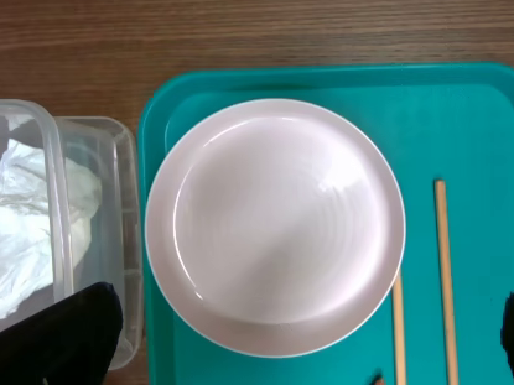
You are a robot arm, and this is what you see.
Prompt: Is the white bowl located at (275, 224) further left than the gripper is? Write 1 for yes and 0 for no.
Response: 1

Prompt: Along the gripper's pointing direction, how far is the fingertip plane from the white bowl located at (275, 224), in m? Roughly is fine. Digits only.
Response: 0.18

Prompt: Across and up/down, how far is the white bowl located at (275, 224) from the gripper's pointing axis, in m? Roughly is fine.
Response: left: 0.03, then down: 0.10

